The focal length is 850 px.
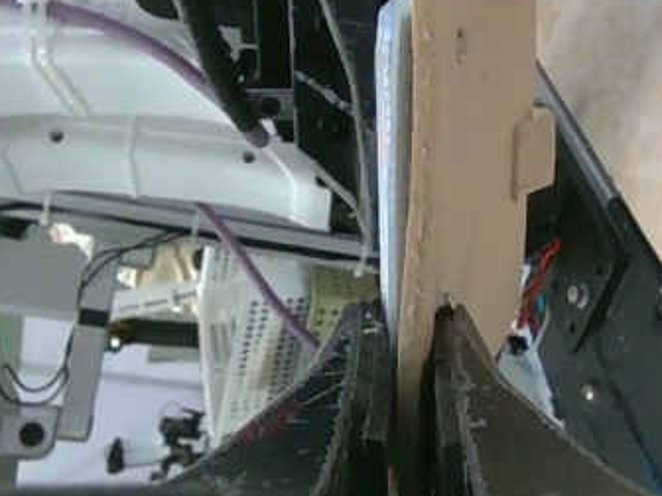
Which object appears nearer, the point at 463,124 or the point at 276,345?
the point at 463,124

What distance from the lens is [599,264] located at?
1.475ft

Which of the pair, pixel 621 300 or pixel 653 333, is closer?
pixel 653 333

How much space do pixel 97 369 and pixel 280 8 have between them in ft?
2.253

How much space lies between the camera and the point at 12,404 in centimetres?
83.7

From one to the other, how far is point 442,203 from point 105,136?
352 millimetres

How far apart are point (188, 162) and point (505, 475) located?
413 mm

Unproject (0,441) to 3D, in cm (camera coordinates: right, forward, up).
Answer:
(-29.7, 82.8, -17.6)

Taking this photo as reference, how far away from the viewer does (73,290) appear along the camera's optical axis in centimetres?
87.1

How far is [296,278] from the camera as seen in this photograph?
3.135ft

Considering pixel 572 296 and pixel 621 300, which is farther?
pixel 572 296

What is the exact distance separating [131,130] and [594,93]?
272mm

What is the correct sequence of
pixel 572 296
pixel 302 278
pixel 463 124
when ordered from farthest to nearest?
pixel 302 278, pixel 572 296, pixel 463 124

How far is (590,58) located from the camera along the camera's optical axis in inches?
20.43

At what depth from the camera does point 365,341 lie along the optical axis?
0.392 ft

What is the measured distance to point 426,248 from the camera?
13.4 centimetres

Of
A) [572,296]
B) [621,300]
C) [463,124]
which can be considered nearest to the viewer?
[463,124]

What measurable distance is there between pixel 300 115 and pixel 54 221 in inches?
25.37

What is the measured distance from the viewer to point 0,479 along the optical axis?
83.7 centimetres

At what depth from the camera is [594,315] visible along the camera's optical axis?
1.480 ft

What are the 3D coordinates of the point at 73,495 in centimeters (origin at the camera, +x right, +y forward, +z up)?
(-1.0, 3.6, -1.0)

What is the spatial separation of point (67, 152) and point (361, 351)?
0.383m

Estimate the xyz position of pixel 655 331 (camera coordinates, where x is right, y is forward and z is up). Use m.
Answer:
(0.157, 0.398, -0.041)
